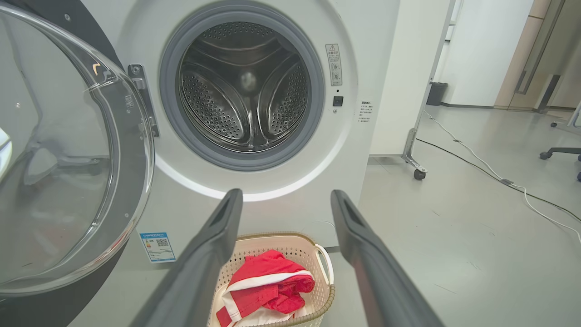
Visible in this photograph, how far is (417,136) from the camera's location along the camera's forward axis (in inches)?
68.17

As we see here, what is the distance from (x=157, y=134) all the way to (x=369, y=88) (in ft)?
1.419

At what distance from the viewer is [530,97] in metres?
2.823

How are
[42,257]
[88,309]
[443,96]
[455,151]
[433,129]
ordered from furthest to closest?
[443,96], [433,129], [455,151], [88,309], [42,257]

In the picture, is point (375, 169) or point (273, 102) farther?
point (375, 169)

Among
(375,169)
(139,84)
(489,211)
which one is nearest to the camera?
(139,84)

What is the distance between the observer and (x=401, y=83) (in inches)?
40.49

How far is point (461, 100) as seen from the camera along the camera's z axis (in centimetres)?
285.9

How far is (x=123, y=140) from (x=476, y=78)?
3.743m

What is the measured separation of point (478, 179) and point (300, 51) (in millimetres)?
1260

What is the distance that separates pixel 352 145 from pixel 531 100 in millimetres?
4074

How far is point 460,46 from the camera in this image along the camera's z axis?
2.541 metres

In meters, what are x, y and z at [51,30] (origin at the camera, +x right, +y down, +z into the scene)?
(-0.228, -0.129, 0.196)

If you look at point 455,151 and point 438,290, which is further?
point 455,151

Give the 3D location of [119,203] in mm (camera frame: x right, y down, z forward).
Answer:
(-247, 60, 320)

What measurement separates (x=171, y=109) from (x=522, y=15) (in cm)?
390.1

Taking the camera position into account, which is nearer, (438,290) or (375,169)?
(438,290)

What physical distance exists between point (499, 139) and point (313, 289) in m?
2.162

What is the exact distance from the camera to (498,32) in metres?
2.443

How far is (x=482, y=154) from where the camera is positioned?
1448 millimetres

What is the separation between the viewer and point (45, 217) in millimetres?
222

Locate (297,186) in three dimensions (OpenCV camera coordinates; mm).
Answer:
(24, 58, 526)

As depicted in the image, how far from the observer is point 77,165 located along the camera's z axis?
265mm
